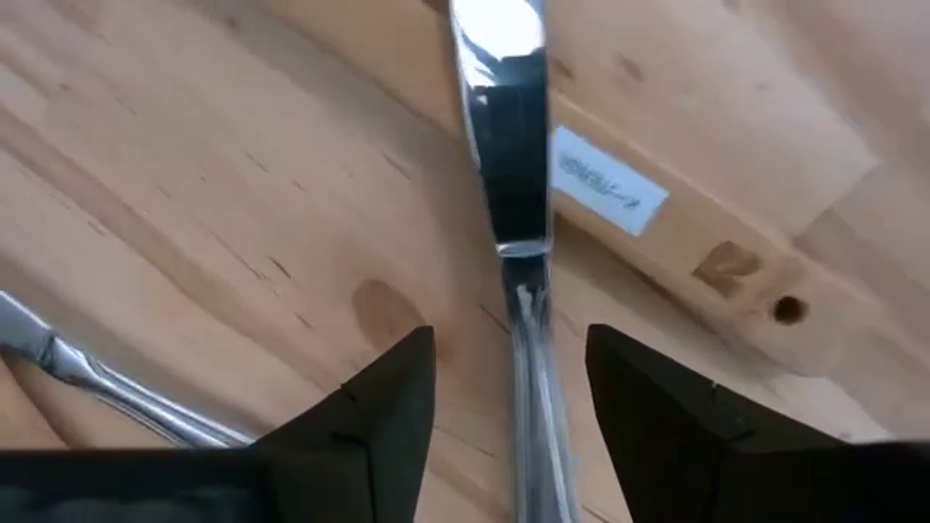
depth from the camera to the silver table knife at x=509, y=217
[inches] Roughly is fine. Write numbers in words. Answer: four inches
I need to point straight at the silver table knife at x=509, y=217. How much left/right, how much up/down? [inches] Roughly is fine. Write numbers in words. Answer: left zero inches / up one inch
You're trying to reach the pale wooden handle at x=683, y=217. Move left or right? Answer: right
